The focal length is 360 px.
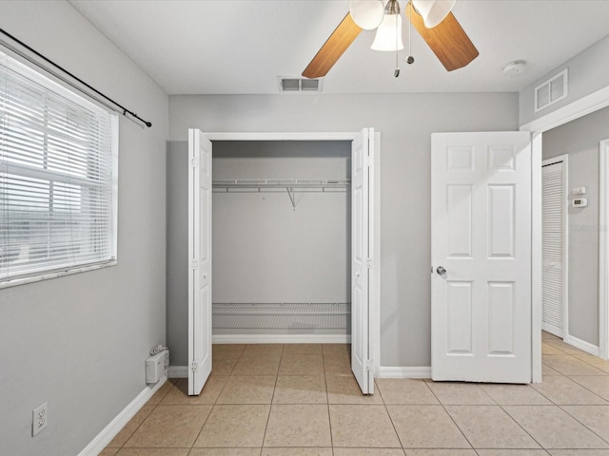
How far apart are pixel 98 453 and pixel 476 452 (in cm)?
222

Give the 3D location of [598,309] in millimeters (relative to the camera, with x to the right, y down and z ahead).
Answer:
(2935, 813, 3555)

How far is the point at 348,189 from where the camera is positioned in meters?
4.03

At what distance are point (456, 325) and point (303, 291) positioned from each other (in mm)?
1689

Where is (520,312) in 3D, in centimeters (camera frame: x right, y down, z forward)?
(180, 70, 296)

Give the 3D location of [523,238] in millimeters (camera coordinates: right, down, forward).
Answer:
(1821, 91, 2951)

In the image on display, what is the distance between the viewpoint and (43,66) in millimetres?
1672

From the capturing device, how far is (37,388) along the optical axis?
5.41 feet

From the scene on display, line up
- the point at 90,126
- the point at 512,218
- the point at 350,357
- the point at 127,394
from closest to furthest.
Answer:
the point at 90,126 < the point at 127,394 < the point at 512,218 < the point at 350,357

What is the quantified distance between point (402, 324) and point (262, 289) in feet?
5.44

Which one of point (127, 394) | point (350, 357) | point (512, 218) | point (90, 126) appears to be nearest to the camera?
point (90, 126)

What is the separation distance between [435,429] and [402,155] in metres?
2.14

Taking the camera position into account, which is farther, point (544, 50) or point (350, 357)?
point (350, 357)

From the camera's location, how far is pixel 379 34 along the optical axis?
5.37 ft

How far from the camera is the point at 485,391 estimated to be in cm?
286

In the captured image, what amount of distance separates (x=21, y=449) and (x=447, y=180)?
124 inches

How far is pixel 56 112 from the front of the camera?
5.89 feet

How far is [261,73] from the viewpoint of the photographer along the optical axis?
2.78m

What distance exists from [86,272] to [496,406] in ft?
9.60

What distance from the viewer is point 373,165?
2.77 metres

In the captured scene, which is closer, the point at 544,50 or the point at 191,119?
the point at 544,50

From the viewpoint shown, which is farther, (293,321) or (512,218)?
(293,321)

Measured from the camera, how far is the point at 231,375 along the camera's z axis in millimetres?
3168
